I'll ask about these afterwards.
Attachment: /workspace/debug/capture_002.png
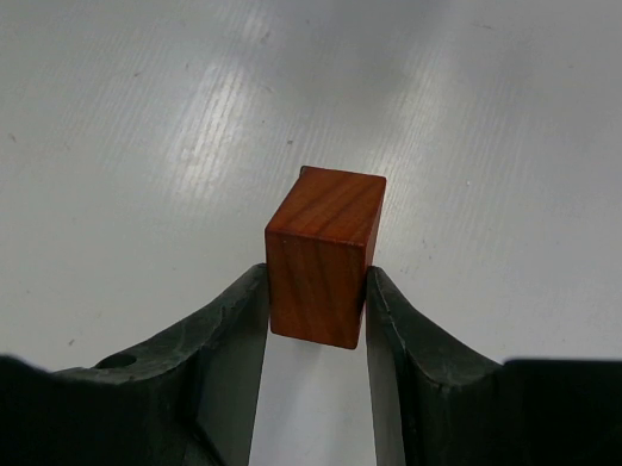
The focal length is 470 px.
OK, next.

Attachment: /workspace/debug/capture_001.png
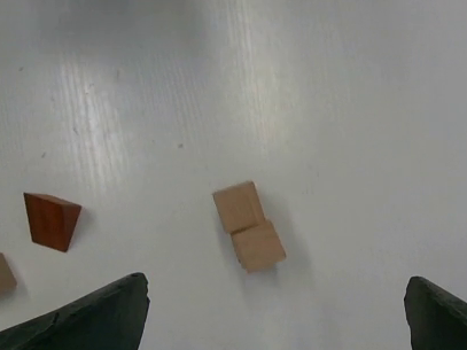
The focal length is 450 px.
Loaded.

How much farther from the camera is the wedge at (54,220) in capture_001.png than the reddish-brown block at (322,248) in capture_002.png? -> 216 mm
